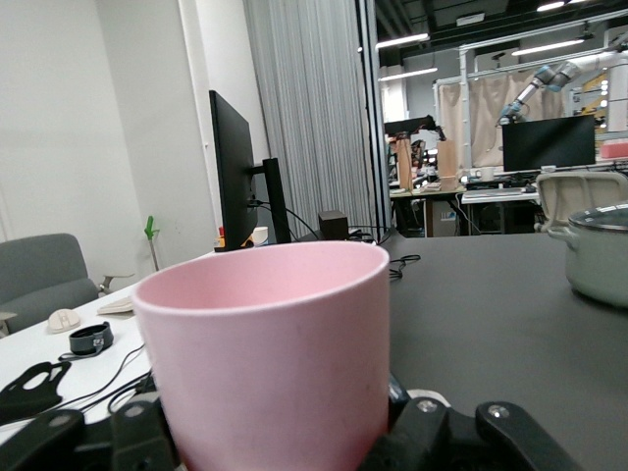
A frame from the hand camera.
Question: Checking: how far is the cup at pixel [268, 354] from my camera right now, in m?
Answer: Approx. 0.079 meters

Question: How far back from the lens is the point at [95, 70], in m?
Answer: Approx. 2.312 meters

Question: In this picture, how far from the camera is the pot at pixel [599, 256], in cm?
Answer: Approx. 62.6 centimeters

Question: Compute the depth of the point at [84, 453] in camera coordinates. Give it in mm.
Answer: Approx. 102 millimeters

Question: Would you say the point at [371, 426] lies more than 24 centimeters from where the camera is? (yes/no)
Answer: No

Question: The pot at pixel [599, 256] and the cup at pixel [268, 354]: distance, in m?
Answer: Approx. 0.727 meters

